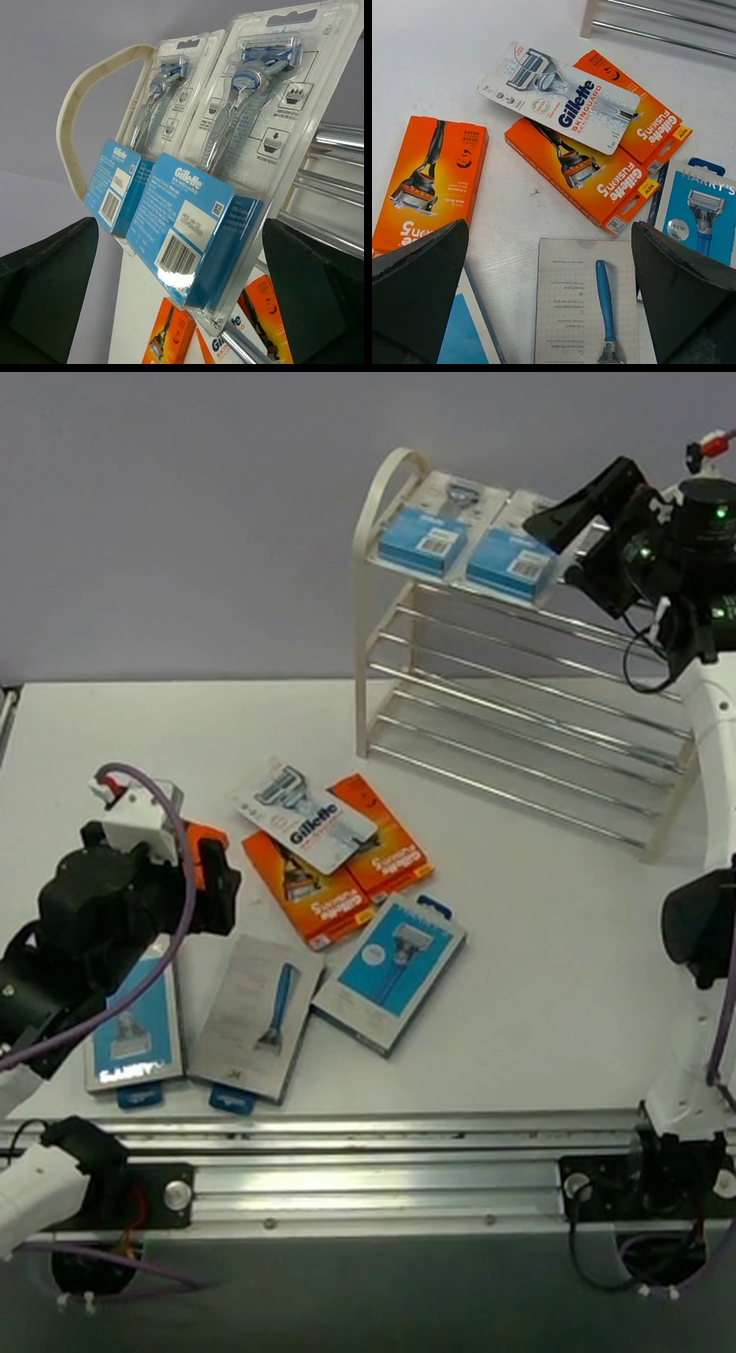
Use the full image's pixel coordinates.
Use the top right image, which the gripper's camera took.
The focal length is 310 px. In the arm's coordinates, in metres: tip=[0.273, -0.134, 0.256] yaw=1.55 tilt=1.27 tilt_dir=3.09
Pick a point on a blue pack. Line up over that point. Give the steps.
Blue pack: at (465, 344)
Going straight down, the gripper lands at: (536, 274)
Gap right in the picture: about -0.068 m
Gap up in the picture: about -0.069 m
Picture right, in the arm's axes = (cos(yaw), sin(yaw)) = (cos(1.55), sin(1.55)) = (0.021, 1.000)
Picture up, in the arm's axes = (-sin(yaw), cos(yaw)) = (-1.000, 0.021)
Move = gap right * picture right + gap up * picture up = -0.068 * (0.021, 1.000) + (-0.069) * (-1.000, 0.021) = (0.068, -0.069) m
Target = tip + move = (0.273, -0.134) + (0.068, -0.069) = (0.341, -0.203) m
Length of the move = sqrt(0.068^2 + (-0.069)^2) = 0.097 m
Lined up before moving (within 0.02 m)? 0.097 >= 0.02, so no
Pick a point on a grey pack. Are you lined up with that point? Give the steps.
Grey pack: at (586, 312)
Going straight down, the gripper lands at: (536, 274)
Gap right in the picture: about 0.056 m
Gap up in the picture: about -0.038 m
Picture right, in the arm's axes = (cos(yaw), sin(yaw)) = (cos(1.55), sin(1.55)) = (0.021, 1.000)
Picture up, in the arm's axes = (-sin(yaw), cos(yaw)) = (-1.000, 0.021)
Move = gap right * picture right + gap up * picture up = 0.056 * (0.021, 1.000) + (-0.038) * (-1.000, 0.021) = (0.039, 0.055) m
Target = tip + move = (0.273, -0.134) + (0.039, 0.055) = (0.312, -0.079) m
Length of the move = sqrt(0.039^2 + 0.055^2) = 0.067 m
Lined up (within 0.02 m)? 0.067 >= 0.02, so no
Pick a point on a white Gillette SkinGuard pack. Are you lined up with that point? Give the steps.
White Gillette SkinGuard pack: at (559, 98)
Going straight down, the gripper lands at: (536, 274)
Gap right in the picture: about 0.018 m
Gap up in the picture: about 0.226 m
Picture right, in the arm's axes = (cos(yaw), sin(yaw)) = (cos(1.55), sin(1.55)) = (0.021, 1.000)
Picture up, in the arm's axes = (-sin(yaw), cos(yaw)) = (-1.000, 0.021)
Move = gap right * picture right + gap up * picture up = 0.018 * (0.021, 1.000) + 0.226 * (-1.000, 0.021) = (-0.226, 0.023) m
Target = tip + move = (0.273, -0.134) + (-0.226, 0.023) = (0.047, -0.111) m
Length of the move = sqrt((-0.226)^2 + 0.023^2) = 0.227 m
Lined up (within 0.02 m)? 0.227 >= 0.02, so no
